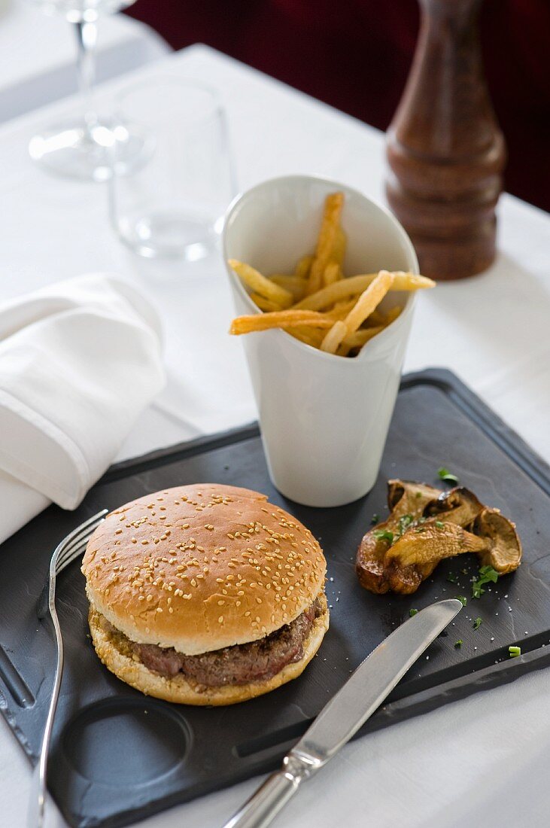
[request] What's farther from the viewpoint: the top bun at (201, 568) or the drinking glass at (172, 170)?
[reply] I'd go with the drinking glass.
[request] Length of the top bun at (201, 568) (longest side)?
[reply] 3.9 inches or so.
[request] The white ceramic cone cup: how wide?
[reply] Maybe 3.0 inches.
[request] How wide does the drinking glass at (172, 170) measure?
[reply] Just about 2.8 inches.
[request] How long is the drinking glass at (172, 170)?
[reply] Estimated 4.1 inches.
